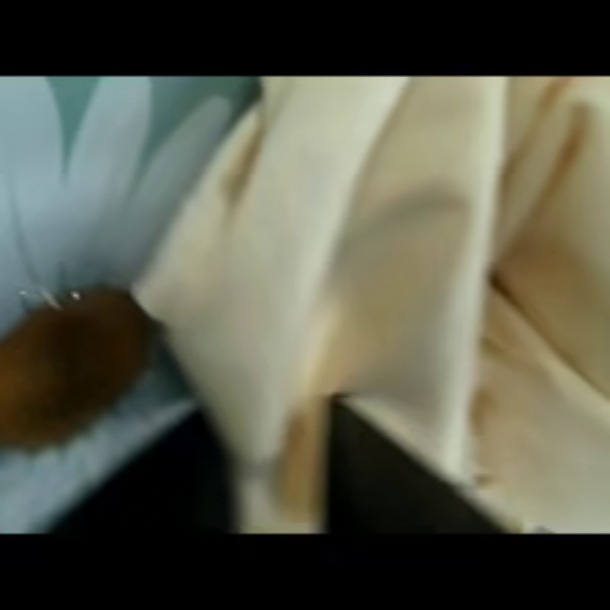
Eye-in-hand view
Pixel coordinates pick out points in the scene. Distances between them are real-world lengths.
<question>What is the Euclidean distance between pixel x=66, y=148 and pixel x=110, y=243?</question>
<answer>The distance is about 2 cm.</answer>
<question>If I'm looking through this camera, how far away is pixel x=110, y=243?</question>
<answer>Approximately 12 cm.</answer>
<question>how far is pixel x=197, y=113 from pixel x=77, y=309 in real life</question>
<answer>Around 4 cm, point to point.</answer>
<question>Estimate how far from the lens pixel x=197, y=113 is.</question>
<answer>12 cm from the camera.</answer>
